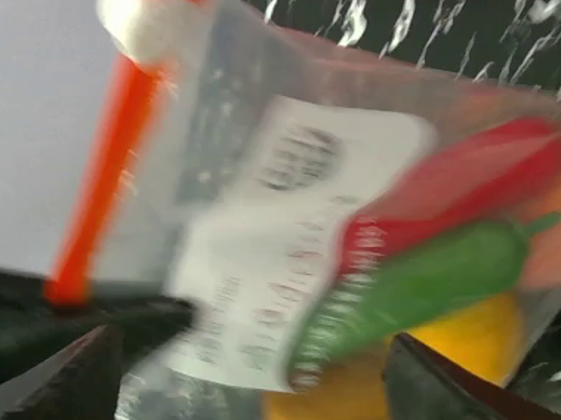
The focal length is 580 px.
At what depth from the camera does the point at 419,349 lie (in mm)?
125

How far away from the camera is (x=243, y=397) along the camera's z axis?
230 mm

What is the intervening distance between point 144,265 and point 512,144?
143 mm

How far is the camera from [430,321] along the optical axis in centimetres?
23.4

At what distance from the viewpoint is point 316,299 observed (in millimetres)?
208

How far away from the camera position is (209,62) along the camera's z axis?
151 mm

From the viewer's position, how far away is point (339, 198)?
0.186 m

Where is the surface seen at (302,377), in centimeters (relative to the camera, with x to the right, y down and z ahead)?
(0.9, 6.7, 22.8)

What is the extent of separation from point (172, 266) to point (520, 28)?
0.270 metres

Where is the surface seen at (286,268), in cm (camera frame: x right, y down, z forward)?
(0.2, 2.0, 19.7)

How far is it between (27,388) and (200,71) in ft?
0.291

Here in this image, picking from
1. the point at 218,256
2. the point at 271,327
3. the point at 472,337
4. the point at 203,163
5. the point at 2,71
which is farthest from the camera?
the point at 2,71

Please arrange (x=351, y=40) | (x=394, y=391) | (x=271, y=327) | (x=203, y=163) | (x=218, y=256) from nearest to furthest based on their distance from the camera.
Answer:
(x=394, y=391), (x=203, y=163), (x=218, y=256), (x=271, y=327), (x=351, y=40)

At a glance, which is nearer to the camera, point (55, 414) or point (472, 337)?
point (55, 414)

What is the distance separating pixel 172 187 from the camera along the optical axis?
16.9 centimetres

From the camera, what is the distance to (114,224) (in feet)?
0.561

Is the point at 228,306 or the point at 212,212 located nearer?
the point at 212,212

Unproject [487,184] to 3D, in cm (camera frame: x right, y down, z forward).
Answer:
(7.6, -0.9, 21.8)

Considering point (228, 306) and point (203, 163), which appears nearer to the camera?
point (203, 163)

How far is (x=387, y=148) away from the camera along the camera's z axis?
18.4 centimetres

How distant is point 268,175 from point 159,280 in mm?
54

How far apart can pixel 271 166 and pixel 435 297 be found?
93 millimetres

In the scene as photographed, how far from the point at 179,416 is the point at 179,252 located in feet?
0.277
